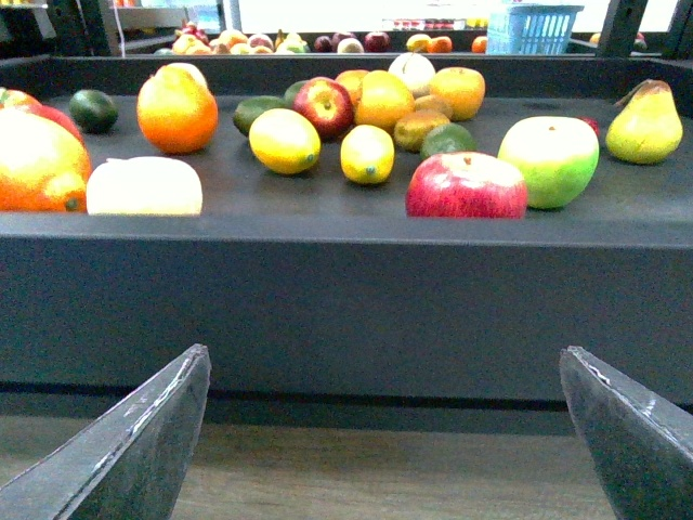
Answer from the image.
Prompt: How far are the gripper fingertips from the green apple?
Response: Roughly 313 mm

